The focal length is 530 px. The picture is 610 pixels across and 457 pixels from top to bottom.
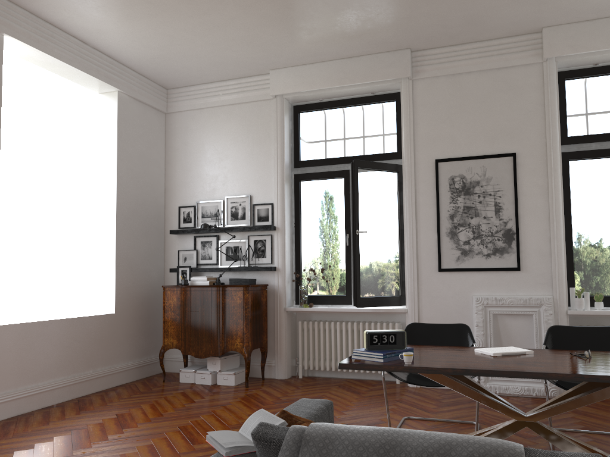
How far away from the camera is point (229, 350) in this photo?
20.6ft

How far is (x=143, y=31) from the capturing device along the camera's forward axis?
228 inches

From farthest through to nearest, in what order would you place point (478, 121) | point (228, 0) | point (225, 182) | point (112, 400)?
point (225, 182)
point (478, 121)
point (112, 400)
point (228, 0)

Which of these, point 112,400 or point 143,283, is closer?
point 112,400

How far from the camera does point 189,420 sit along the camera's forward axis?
480 centimetres

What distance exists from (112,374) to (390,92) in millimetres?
4895

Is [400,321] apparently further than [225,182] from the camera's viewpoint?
No

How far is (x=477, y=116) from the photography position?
610cm

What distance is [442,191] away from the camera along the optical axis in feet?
20.3

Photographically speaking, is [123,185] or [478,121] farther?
[123,185]

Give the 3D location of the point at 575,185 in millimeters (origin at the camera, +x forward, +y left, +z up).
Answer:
(5968, -3059, 612)

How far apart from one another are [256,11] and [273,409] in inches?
157

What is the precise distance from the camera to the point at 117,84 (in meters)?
6.55

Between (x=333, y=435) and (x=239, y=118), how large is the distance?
5971 millimetres

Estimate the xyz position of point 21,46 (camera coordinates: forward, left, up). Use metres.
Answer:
(5.34, 2.87, 1.96)

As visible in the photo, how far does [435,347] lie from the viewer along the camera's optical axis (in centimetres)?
403

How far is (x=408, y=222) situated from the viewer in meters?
6.27

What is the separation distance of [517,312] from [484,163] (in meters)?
1.71

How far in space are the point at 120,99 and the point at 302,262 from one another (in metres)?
3.12

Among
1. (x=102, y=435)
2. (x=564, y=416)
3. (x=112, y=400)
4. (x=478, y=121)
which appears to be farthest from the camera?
(x=478, y=121)

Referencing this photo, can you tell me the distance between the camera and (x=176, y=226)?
24.3 feet

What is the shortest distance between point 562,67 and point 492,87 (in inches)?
32.3

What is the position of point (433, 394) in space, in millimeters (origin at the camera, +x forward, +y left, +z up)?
(5733, -1400, -1682)
